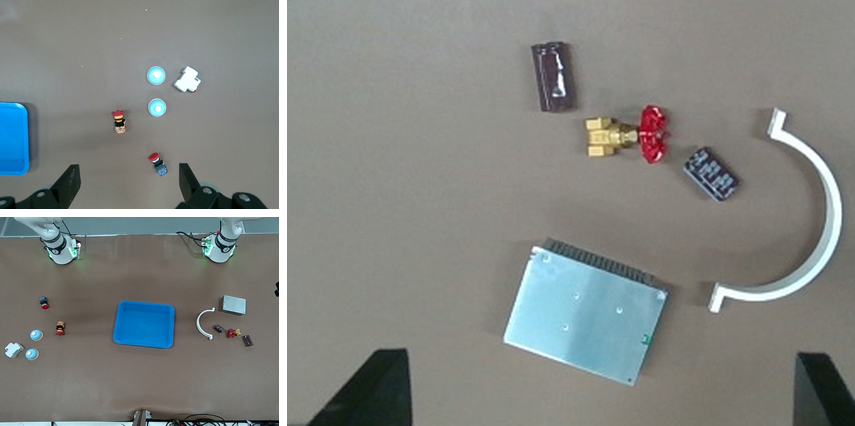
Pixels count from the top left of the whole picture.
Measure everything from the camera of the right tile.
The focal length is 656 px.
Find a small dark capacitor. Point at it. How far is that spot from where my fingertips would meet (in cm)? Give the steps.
Where the fingertips would meet: pixel (601, 388), depth ≈ 16.4 cm
Small dark capacitor: pixel (714, 175), depth ≈ 59.6 cm
Ahead = object depth − fingertip depth = 59.6 − 16.4 = 43.2 cm
Right of the fingertips ≈ 7.5 cm
Down from the fingertips ≈ -3.1 cm
Straight-line distance = √(ahead² + right² + down²) = √(43.2² + 7.5² + (-3.1)²) = 44.0 cm
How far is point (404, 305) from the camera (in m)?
0.65
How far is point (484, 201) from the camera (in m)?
0.63
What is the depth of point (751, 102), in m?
0.61
